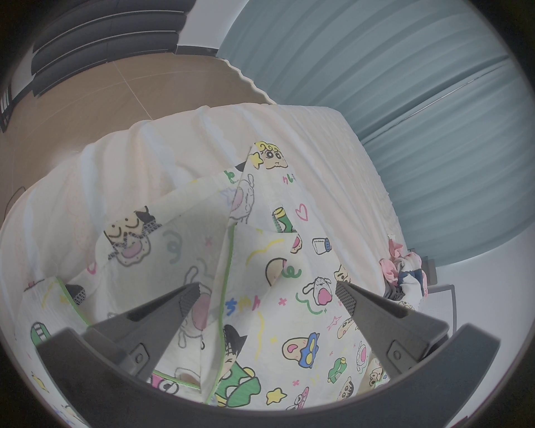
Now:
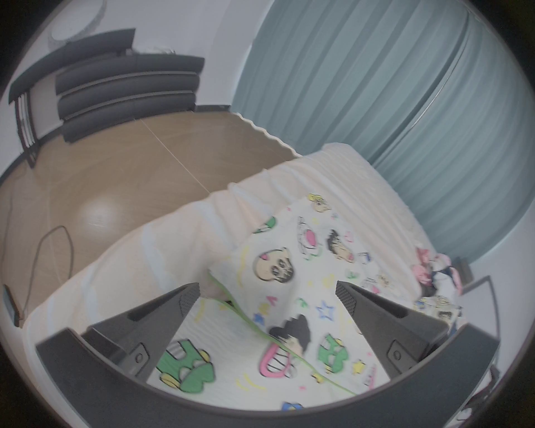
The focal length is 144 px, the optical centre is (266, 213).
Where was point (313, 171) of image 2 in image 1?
[279, 119]
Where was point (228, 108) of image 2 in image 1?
[215, 52]
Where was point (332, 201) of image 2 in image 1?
[294, 161]
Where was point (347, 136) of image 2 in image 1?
[341, 104]
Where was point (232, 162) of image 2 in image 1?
hidden
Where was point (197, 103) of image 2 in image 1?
[179, 43]
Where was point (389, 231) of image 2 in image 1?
[363, 215]
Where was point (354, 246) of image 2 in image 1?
[308, 227]
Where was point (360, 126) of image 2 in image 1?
[358, 97]
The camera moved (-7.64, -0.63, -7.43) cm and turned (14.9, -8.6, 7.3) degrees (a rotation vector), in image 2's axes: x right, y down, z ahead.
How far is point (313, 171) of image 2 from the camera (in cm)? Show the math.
In image 1: (279, 119)
Lens distortion: too large to triangulate
Depth by eye ≈ 35.4 cm
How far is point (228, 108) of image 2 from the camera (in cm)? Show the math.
In image 1: (215, 52)
Lens distortion: too large to triangulate
Depth by eye ≈ 146.3 cm
